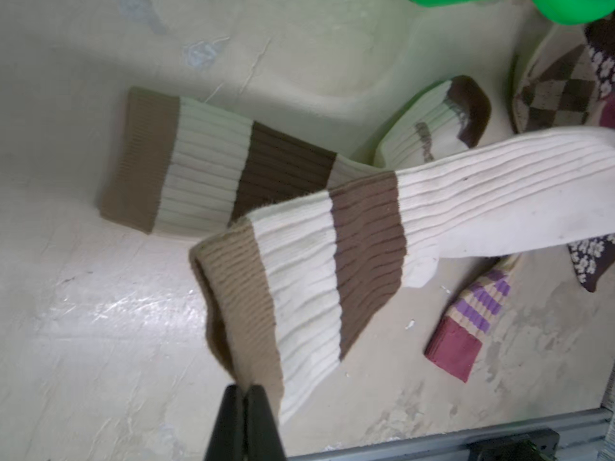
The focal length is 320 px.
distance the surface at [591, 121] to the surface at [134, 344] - 0.42 m
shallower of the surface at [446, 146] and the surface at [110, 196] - The surface at [110, 196]
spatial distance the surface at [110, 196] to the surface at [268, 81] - 0.11 m
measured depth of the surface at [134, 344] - 0.17 m
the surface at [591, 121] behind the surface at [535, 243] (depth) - 0.05 m
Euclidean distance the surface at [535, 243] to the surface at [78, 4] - 0.34 m
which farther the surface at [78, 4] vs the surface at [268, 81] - The surface at [268, 81]
